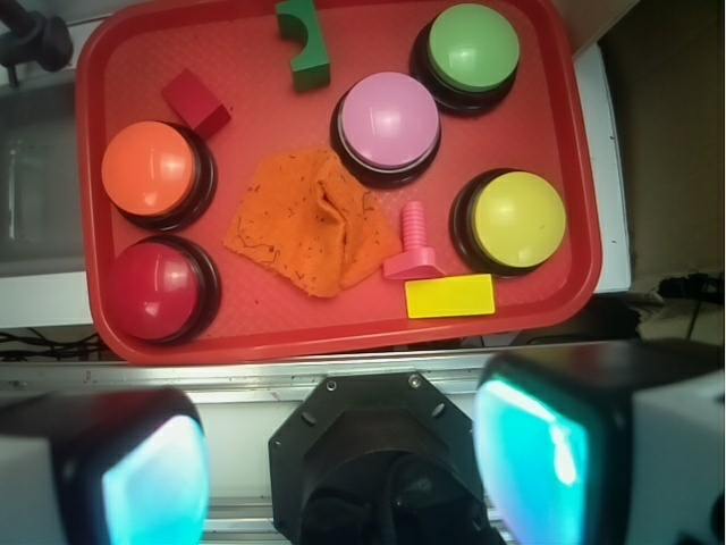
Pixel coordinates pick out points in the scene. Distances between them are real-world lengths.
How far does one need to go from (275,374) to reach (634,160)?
0.349m

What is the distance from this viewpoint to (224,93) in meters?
0.305

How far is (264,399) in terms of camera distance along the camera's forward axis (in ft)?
0.921

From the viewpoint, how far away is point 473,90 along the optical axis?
0.900 ft

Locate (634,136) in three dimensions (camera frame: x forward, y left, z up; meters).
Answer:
(0.301, -0.249, 0.121)

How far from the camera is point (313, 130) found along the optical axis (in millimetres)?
303

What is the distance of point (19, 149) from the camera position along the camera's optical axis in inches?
12.00

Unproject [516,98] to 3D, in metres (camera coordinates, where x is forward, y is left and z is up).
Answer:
(0.309, -0.146, 0.153)

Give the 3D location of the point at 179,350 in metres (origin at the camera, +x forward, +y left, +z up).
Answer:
(0.290, 0.129, -0.057)

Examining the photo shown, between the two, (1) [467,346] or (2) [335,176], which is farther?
(1) [467,346]

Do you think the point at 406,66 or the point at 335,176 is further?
the point at 406,66

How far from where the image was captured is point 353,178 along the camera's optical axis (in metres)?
0.285

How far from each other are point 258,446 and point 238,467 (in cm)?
2.3

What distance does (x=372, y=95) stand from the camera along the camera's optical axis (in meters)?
0.269

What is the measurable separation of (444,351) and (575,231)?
0.149 meters

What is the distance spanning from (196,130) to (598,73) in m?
0.352

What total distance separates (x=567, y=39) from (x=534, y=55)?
29mm

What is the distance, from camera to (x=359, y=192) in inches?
11.02

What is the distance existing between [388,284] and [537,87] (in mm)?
214

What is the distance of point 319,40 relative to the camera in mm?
278

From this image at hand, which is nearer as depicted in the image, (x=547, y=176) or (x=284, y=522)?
(x=284, y=522)
